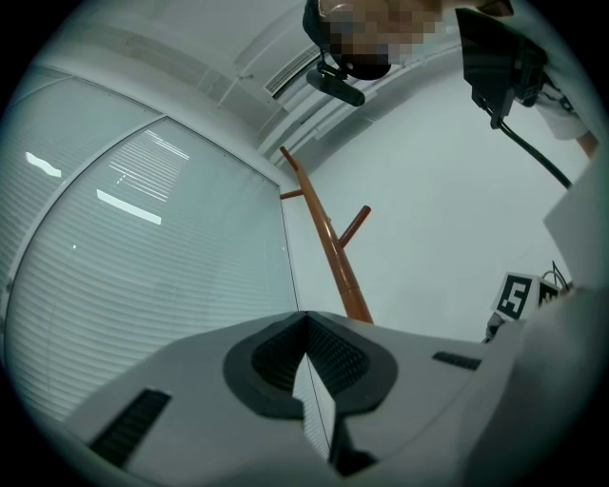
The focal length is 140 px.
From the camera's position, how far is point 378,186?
919 mm

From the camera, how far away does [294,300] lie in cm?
72.1

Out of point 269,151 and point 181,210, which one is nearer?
point 181,210

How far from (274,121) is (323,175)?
38.00 inches

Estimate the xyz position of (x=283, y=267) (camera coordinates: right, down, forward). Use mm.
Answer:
(-125, 139, 796)

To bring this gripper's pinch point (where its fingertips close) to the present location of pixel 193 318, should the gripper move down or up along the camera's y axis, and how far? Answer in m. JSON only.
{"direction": "down", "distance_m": 0.184}

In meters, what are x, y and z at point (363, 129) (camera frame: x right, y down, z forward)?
(0.621, -1.224, 1.242)

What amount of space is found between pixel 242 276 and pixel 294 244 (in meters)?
0.46

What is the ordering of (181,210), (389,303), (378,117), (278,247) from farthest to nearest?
(378,117)
(278,247)
(389,303)
(181,210)

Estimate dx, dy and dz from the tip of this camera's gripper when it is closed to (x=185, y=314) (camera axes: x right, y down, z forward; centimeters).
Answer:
(-38.0, 16.8, 23.0)

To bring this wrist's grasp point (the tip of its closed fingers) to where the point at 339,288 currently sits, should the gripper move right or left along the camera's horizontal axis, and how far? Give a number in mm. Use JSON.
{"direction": "right", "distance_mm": 46}

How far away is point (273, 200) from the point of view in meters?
1.10

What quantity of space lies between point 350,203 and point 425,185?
526mm

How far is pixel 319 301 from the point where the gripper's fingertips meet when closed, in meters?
0.80

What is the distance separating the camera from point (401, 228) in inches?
28.55

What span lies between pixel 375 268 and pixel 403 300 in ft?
0.74

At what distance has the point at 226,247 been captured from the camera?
1.914 ft

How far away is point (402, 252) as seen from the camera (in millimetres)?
678

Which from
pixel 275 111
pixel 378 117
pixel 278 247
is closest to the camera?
pixel 278 247

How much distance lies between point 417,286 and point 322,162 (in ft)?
4.93

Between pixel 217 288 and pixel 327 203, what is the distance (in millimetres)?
1034

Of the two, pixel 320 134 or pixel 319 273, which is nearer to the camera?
pixel 319 273

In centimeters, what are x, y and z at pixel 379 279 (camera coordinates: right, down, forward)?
(40.0, 19.5, 71.5)

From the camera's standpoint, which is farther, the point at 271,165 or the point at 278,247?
the point at 271,165

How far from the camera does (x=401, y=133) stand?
908mm

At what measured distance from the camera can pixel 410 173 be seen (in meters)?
0.77

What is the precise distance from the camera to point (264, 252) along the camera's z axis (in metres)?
0.74
